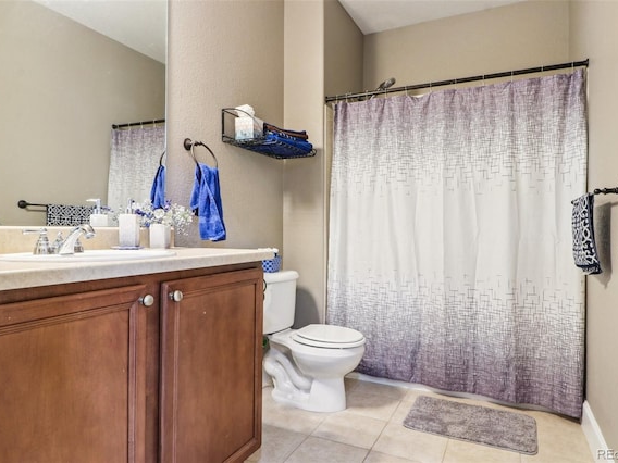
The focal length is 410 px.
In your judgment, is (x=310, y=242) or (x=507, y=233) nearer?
(x=507, y=233)

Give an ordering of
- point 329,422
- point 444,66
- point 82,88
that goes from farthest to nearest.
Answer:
point 444,66 > point 329,422 > point 82,88

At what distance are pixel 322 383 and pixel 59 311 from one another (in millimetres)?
1580

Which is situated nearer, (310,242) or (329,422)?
(329,422)

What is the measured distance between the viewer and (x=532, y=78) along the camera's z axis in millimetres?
2221

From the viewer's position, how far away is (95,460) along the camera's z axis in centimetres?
102

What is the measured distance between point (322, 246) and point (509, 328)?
121 centimetres

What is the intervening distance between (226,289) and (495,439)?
1.48 meters

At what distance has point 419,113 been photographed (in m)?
2.46

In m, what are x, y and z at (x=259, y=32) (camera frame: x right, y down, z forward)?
(-0.30, -1.24, 2.55)

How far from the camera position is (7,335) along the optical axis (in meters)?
0.85

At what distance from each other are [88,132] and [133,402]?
1.05m

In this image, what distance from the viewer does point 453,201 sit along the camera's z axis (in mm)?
2380

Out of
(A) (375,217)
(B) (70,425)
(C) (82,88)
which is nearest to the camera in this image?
(B) (70,425)

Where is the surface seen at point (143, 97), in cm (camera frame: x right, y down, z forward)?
(-73, -59, 183)

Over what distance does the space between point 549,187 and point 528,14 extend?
1.48m

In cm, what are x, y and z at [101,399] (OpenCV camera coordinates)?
(-51, 42, 103)

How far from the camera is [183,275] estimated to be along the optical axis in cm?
128

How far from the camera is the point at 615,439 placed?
1491 mm

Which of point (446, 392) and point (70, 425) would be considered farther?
point (446, 392)

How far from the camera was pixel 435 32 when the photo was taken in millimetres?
3125

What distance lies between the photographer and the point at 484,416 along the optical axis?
214 cm

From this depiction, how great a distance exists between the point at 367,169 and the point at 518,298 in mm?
1155
